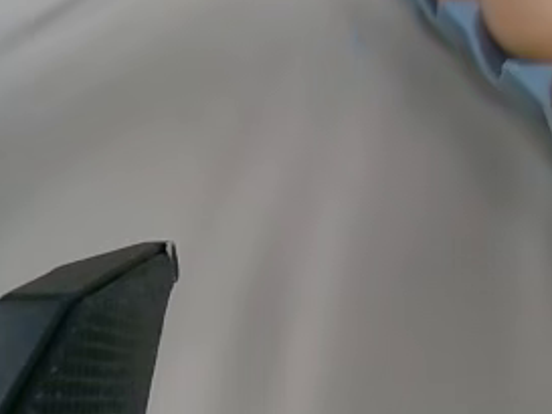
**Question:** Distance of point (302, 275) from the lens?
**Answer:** 23.3 cm

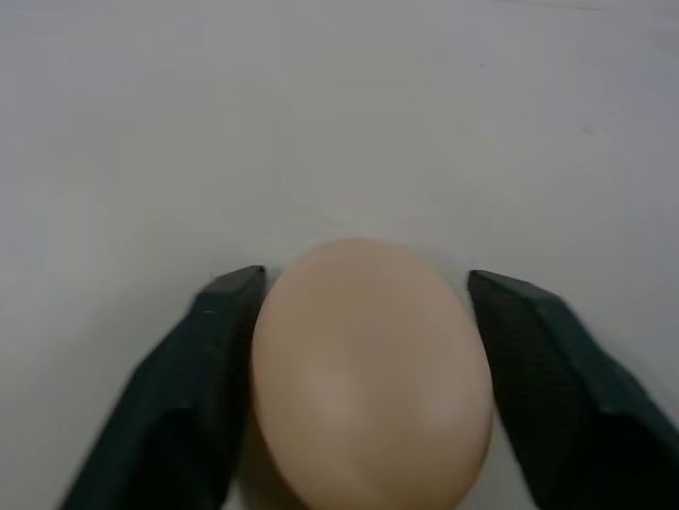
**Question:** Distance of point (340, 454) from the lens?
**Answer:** 6.4 cm

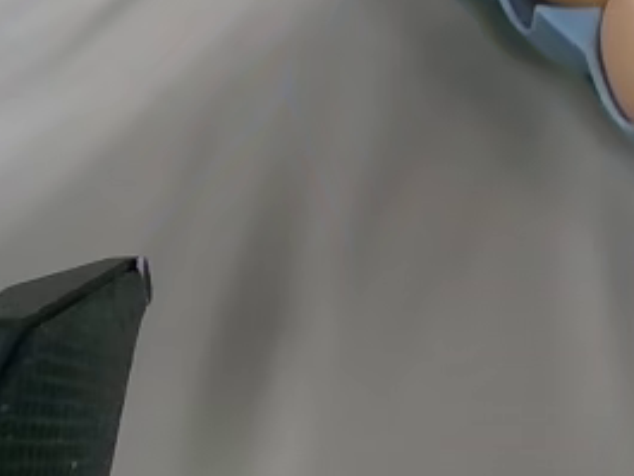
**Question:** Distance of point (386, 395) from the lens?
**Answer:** 19.6 cm

